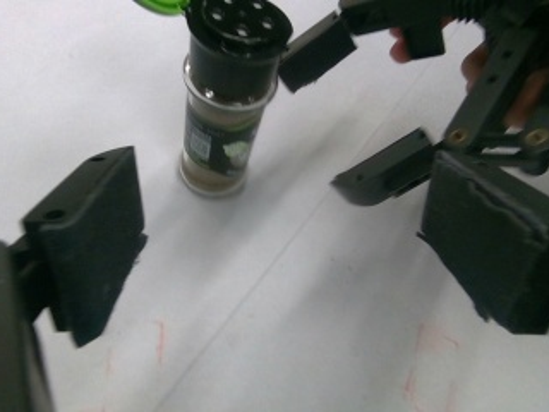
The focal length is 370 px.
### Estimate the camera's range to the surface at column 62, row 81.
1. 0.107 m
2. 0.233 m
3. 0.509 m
2

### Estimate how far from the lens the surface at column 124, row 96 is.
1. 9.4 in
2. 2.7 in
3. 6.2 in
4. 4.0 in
1

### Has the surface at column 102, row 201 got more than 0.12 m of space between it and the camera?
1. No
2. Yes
1

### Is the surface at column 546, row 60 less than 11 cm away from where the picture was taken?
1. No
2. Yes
1

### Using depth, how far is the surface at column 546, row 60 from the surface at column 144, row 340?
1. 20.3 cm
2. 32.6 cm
1

